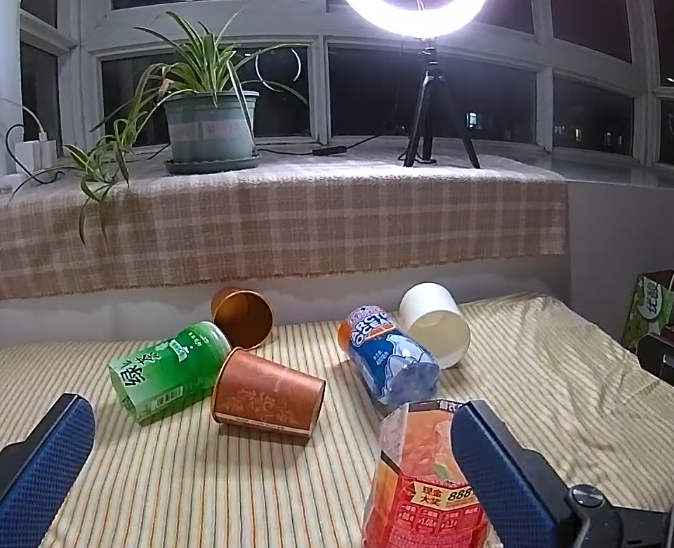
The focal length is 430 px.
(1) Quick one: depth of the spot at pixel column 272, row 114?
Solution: 1.235 m
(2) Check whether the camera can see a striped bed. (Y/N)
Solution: Y
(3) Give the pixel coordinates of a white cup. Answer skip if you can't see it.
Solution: column 436, row 323
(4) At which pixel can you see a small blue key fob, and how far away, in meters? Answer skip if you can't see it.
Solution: skip
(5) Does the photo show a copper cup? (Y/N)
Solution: Y
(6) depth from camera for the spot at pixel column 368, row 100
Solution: 1.275 m
